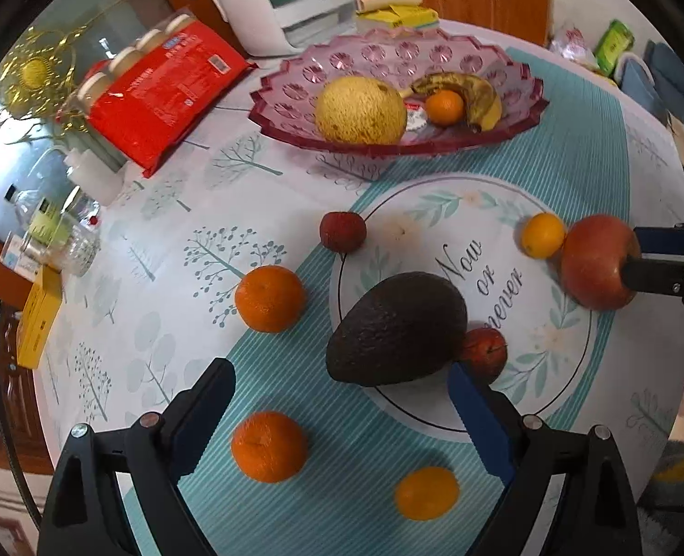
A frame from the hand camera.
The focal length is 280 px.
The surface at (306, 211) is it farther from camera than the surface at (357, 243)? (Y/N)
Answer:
Y
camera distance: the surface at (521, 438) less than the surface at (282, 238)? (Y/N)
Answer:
Y
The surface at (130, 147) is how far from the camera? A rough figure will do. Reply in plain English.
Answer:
The surface at (130, 147) sits 0.29 meters from the camera.
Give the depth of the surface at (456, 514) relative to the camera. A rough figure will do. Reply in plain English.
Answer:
Measured from the camera, the surface at (456, 514) is 0.12 meters away.
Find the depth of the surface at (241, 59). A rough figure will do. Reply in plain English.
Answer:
The surface at (241, 59) has a depth from the camera of 0.38 meters.
